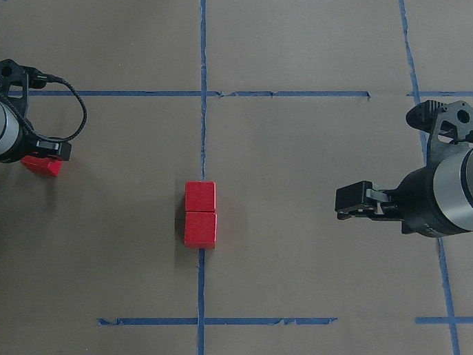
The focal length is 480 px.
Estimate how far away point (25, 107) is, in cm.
64.5
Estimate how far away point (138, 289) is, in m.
0.77
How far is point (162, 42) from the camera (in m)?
0.94
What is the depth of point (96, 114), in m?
0.88
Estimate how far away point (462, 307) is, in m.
0.77
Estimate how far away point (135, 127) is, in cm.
87.3
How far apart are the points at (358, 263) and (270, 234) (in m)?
0.15
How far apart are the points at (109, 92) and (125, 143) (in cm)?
10.8
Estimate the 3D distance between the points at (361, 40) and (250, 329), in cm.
57.6
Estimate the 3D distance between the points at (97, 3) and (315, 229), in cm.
61.5
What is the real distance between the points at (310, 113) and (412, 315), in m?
0.38
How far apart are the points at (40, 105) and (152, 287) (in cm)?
39.1
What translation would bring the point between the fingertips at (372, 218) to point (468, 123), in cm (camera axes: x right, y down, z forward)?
5.7, -11.7, -13.2
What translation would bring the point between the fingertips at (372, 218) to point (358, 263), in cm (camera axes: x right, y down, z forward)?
3.0, 9.7, 15.9
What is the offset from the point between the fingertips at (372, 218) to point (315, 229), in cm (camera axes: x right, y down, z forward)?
-3.6, 4.5, 18.1
